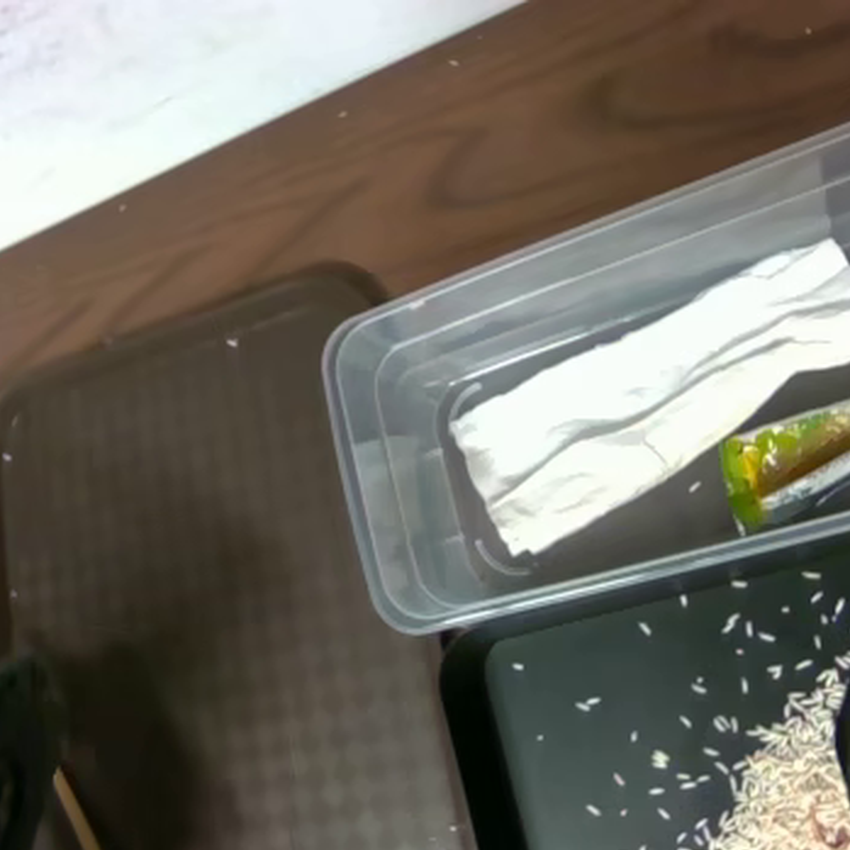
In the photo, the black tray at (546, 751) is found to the right of the gripper.
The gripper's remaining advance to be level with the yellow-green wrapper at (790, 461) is 23.2 centimeters.
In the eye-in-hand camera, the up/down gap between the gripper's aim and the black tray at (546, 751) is 22.0 centimeters down.
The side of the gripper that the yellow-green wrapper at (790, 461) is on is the right.
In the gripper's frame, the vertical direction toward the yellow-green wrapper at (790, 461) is down.
